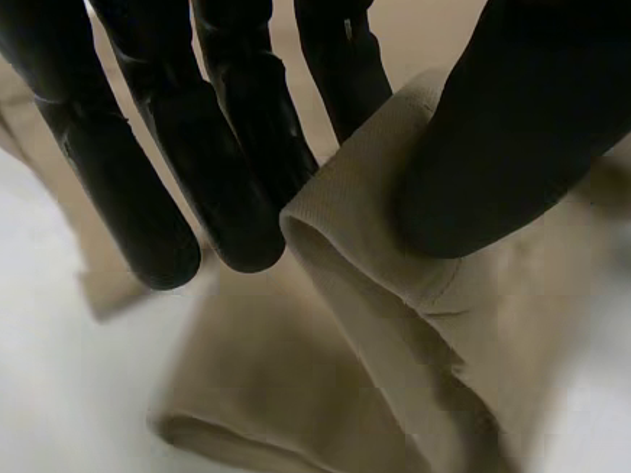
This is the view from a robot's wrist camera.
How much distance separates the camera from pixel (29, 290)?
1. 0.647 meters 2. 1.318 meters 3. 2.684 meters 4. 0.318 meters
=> 4
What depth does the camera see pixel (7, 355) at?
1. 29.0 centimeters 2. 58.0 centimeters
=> 1
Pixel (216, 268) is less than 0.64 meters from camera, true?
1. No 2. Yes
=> 2
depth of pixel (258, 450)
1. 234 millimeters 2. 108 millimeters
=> 1
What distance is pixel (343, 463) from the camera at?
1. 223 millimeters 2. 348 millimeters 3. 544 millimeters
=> 1
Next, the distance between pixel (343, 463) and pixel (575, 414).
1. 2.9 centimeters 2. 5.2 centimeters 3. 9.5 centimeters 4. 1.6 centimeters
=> 3
